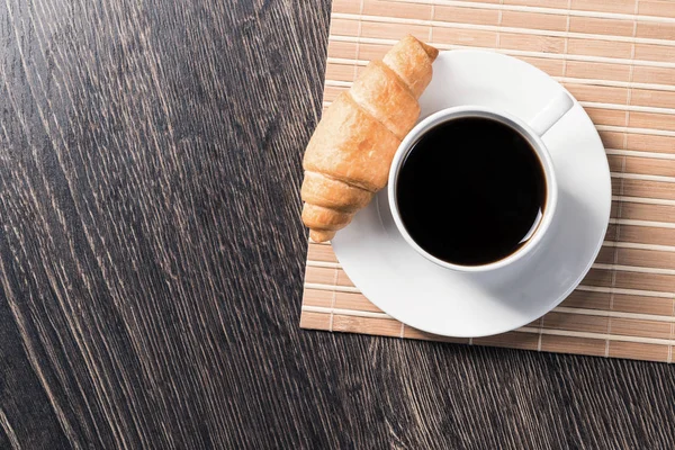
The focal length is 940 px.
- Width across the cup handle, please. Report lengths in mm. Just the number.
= 10
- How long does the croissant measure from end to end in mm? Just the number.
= 115
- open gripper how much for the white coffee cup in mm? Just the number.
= 81
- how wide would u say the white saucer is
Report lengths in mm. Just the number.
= 147
